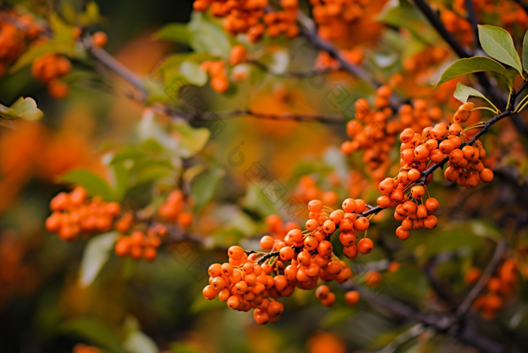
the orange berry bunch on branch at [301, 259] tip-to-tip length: 8 centimeters.
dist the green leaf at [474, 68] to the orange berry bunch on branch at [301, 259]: 12 centimeters.
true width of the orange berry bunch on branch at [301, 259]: 4 centimeters.
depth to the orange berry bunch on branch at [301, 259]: 26 centimeters.
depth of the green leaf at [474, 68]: 27 centimeters.
